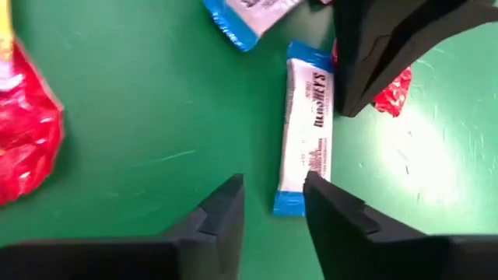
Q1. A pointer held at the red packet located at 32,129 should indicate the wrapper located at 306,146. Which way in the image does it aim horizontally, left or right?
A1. Right

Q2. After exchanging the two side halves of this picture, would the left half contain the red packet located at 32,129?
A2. No

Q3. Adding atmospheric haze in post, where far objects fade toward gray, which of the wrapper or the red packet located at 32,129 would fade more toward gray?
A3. The wrapper

